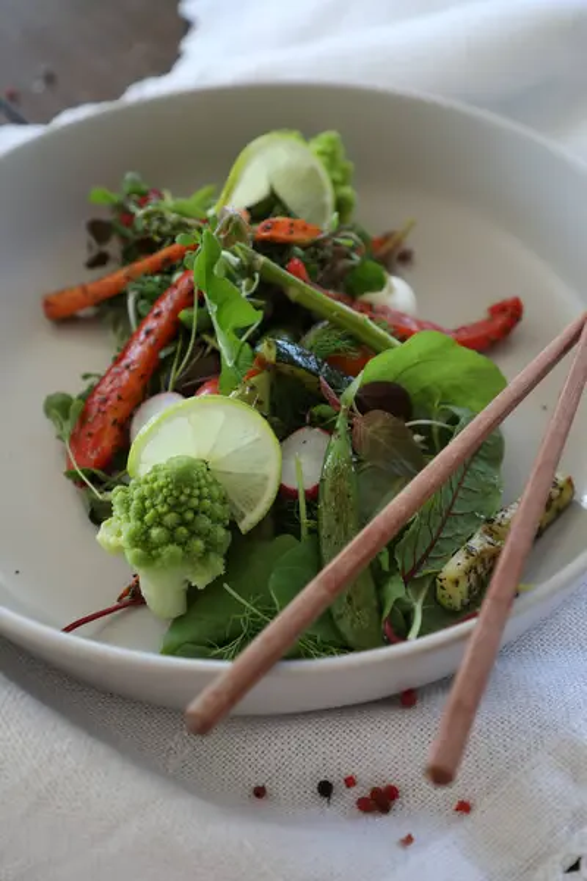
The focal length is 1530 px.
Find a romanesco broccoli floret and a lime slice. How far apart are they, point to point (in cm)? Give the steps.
Romanesco broccoli floret: at (170, 530), depth ≈ 44.0 cm
Lime slice: at (220, 448), depth ≈ 45.6 cm
Offset in the image plane ≈ 2.7 cm
Depth offset = 45.6 − 44.0 = 1.6 cm
Distance = √(offset in the image plane² + depth offset²) = √(2.7² + 1.6²) = 3.1 cm
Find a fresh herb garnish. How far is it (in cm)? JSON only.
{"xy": [225, 312], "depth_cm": 48.5}
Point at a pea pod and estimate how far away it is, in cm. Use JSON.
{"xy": [339, 535], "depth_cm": 44.6}
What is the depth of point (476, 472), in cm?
46.9
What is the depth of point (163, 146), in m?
0.617
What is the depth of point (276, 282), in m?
0.510
